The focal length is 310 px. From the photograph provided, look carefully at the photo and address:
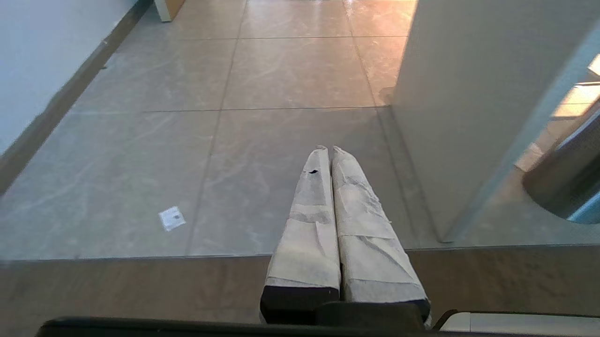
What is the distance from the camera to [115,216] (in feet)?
2.907

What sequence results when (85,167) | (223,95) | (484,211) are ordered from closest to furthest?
1. (484,211)
2. (85,167)
3. (223,95)

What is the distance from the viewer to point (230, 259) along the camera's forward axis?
79.7 centimetres

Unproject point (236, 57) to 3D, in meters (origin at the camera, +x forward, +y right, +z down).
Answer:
(1.500, -0.308, -0.578)

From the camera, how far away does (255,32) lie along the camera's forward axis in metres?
1.693

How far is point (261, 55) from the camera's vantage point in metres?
1.507

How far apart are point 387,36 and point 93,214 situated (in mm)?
1577

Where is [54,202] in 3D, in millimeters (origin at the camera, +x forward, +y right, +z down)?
(920, -744, 86)

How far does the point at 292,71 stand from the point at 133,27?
3.367ft

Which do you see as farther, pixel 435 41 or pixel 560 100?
pixel 435 41

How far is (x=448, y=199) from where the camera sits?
2.534 feet

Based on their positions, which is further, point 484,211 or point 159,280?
point 484,211

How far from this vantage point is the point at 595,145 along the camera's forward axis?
29.04 inches

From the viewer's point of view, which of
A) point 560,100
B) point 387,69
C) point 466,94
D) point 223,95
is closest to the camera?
point 560,100

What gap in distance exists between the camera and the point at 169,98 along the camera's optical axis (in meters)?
1.266

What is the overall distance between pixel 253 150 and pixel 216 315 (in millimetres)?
550

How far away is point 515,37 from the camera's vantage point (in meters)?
0.516

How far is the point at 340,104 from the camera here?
1240 mm

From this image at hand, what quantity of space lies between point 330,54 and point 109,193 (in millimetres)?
1141

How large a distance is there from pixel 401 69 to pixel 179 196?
2.862 ft

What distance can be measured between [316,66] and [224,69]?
0.428 metres

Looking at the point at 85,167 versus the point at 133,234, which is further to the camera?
the point at 85,167

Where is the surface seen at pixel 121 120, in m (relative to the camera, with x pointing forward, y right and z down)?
(1.178, -0.692, -0.211)
